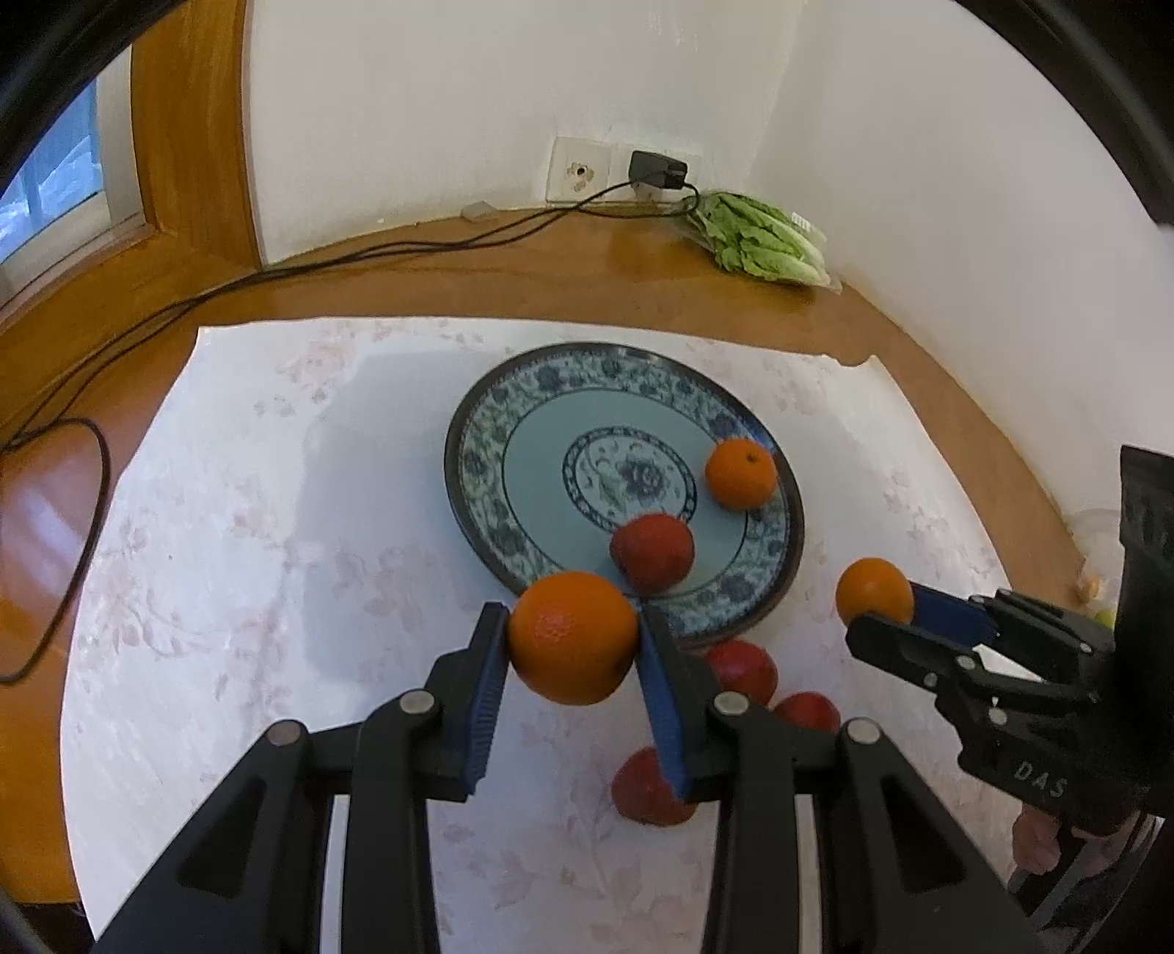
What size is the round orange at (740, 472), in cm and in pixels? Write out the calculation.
Actual size ≈ 3.5 cm
Opposite edges: (728, 439), (754, 508)
Size in pixels = √((754 - 728)² + (508 - 439)²) = 74 px
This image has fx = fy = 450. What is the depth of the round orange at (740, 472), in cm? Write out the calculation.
Distance = focal length × actual size / size in pixels = 450 × 3.5 / 74 = 21.3 cm
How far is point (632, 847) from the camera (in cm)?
12.5
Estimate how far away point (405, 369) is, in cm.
24.3
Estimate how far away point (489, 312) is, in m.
0.304
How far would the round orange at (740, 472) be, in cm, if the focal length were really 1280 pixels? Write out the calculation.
Distance = focal length × actual size / size in pixels = 1280 × 3.5 / 74 = 60.5 cm
